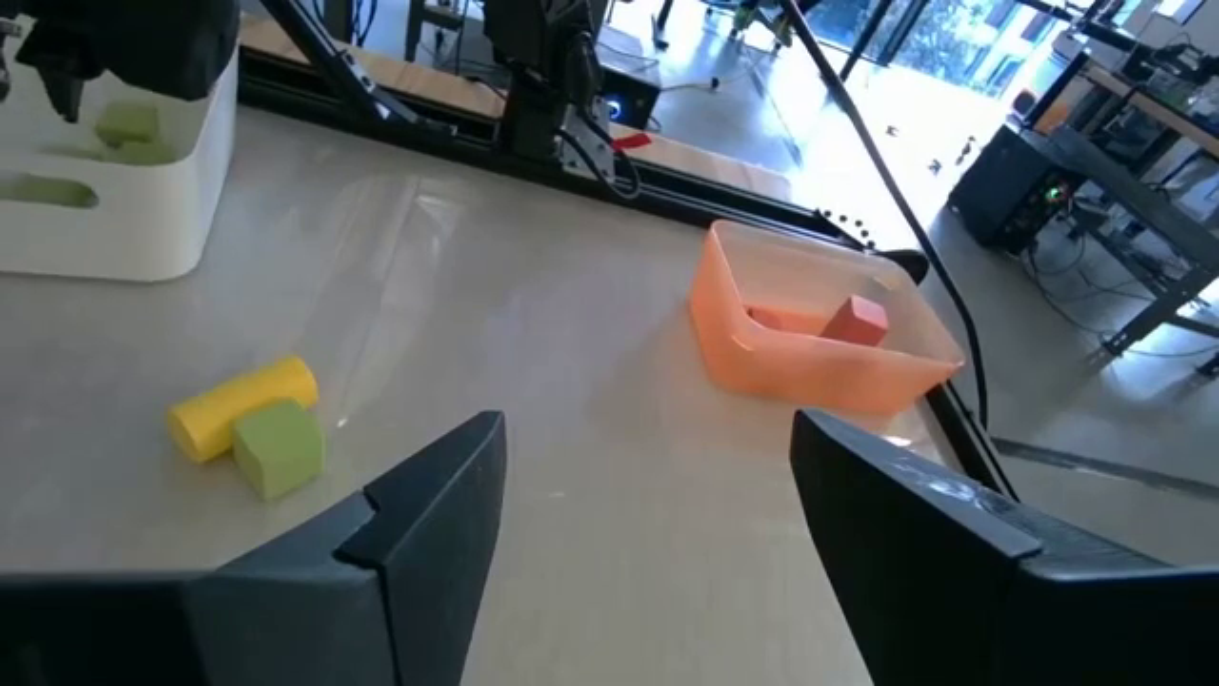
I'd like to know the width of the green block at <277, 431>. Report lengths in millimeters. No need to be exact. Reply in plain English.
=> 38 mm, roughly.
how far away is the yellow cylinder from the camera in this shot
Report lengths in millimeters. No need to be exact. Reply in plain English.
=> Close to 275 mm.
